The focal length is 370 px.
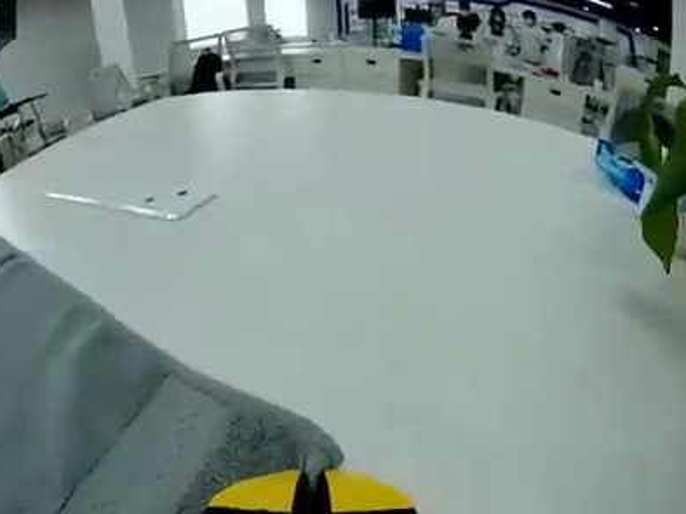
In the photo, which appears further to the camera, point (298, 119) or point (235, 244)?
point (298, 119)

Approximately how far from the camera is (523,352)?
177mm

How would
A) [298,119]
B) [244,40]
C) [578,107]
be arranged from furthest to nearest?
[244,40], [578,107], [298,119]

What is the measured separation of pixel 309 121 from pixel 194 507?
544 millimetres

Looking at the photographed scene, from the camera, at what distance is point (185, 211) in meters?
0.307

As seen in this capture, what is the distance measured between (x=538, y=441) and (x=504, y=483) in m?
0.028

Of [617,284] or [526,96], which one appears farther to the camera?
[526,96]

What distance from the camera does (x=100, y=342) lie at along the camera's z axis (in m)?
0.165

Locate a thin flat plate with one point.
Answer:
(134, 204)

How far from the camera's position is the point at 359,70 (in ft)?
7.586

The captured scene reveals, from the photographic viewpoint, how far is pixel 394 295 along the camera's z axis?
21.4 centimetres

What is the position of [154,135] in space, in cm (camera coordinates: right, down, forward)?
(-32.9, -23.1, 57.7)

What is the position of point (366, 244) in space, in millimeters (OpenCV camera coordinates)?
(16, -9, 258)

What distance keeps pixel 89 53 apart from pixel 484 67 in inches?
183.27

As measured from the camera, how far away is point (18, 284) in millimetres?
206

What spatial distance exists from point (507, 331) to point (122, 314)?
0.754 ft

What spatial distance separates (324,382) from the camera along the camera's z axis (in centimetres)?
16.3

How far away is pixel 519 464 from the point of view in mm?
125
